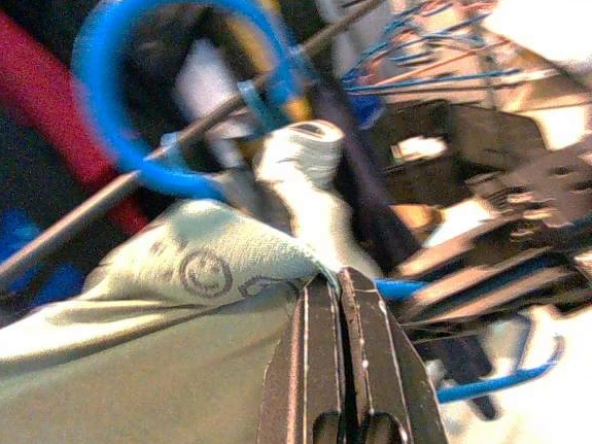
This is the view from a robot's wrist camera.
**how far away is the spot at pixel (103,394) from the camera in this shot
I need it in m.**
0.115 metres

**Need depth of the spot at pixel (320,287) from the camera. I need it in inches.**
3.4 inches

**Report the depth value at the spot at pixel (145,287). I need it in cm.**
11.4 centimetres

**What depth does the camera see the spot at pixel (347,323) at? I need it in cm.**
8.2 centimetres

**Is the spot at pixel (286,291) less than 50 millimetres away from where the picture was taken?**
no

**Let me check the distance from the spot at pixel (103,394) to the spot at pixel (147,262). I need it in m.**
0.039 metres

